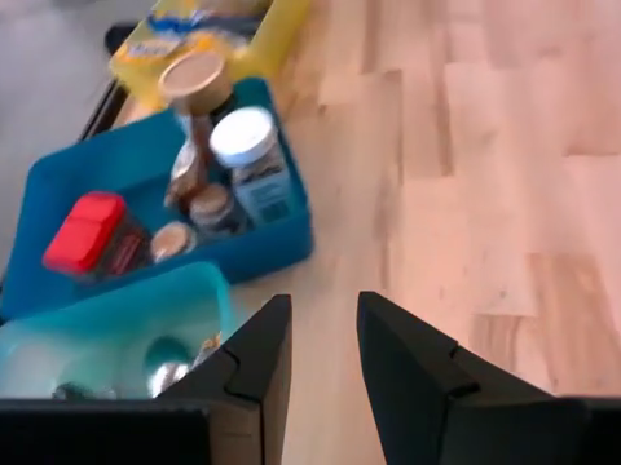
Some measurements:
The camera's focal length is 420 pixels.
Using depth, how far is point column 136, row 102 from point column 515, row 128, in millimetres? A rough figure will do.
Around 451 mm

Using depth, how far is point column 355, row 149 from point column 449, row 119, in millimetres? A rough figure will do.
Around 93 mm

Using depth, how far is point column 300, row 105 from point column 272, row 30, in millimetres? A rough figure will do.
Around 101 mm

Depth estimate for point column 449, row 119, please. Answer in millimetres. A rough figure will do.
Around 408 mm

From this vantage point, how far off is point column 272, row 30, in millimetres? A rough figure will do.
Around 486 mm

Along the viewing direction, how far away is point column 586, row 330, in millimetres? A rough figure will do.
Around 278 mm

Say which is more distant from the camera: point column 515, row 128 or point column 136, row 102.
Point column 136, row 102

